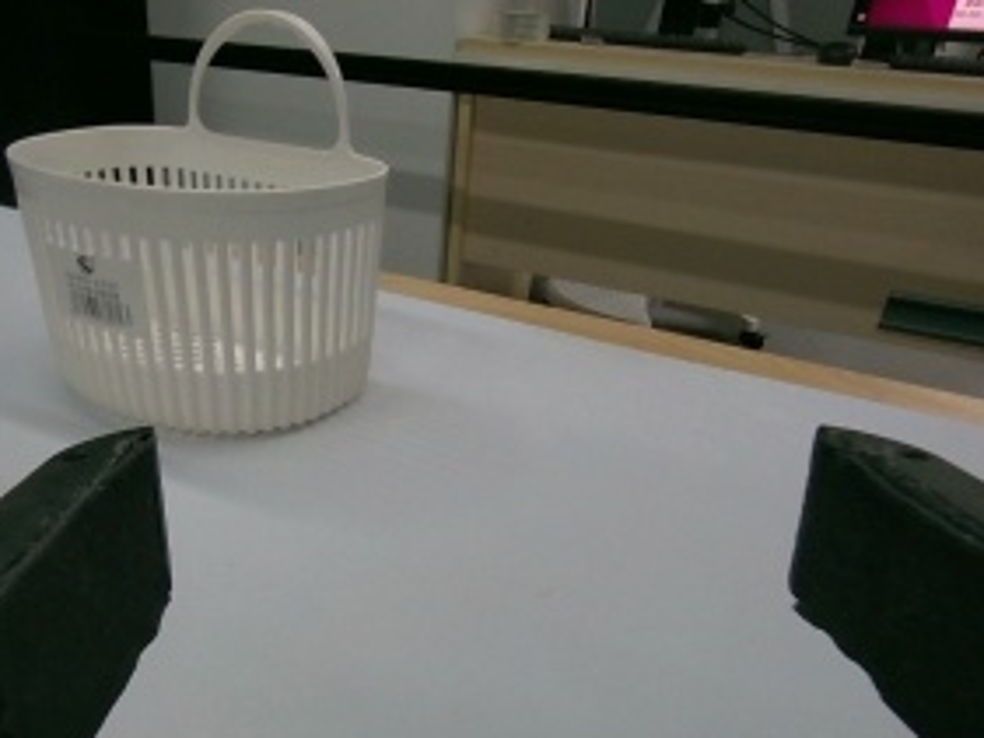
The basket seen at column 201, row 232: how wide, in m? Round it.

It measures about 0.15 m.

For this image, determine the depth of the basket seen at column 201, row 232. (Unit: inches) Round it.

10 in.

